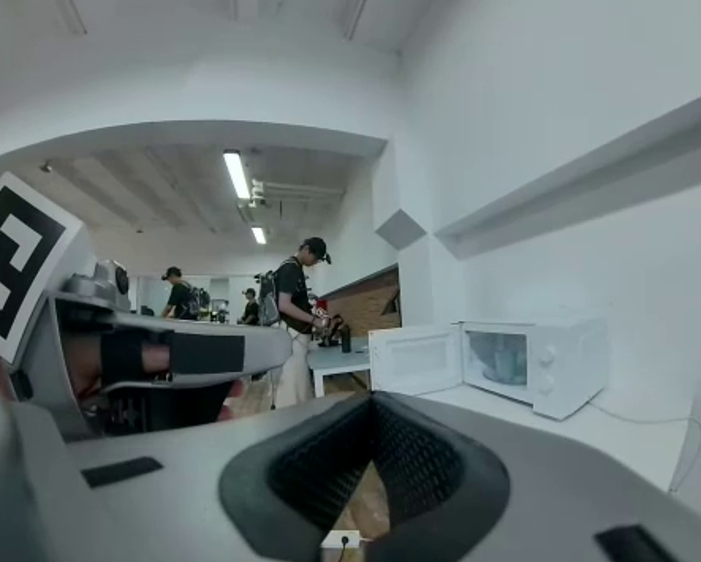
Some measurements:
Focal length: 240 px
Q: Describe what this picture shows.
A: A wide-angle gripper view of a white room with an open microwave on a white counter to the right and people wearing dark tops and caps working in the background.
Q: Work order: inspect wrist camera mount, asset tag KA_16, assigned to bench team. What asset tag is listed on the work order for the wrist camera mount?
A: The asset tag listed is KA_16.
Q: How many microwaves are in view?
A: There is one microwave.
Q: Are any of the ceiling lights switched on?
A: Yes, ceiling lights are lit in the background.
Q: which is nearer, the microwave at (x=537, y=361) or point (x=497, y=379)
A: The microwave at (x=537, y=361).
